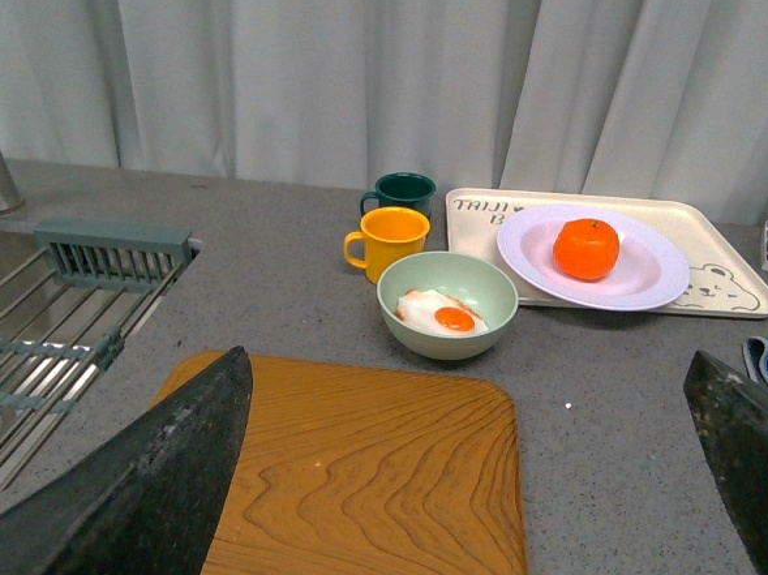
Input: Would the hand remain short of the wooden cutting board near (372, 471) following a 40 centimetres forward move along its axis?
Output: No
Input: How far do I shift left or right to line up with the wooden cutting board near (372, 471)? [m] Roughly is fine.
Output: 0.04 metres to the left
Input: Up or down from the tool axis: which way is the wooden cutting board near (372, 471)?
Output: Down
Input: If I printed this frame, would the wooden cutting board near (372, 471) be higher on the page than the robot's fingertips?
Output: No
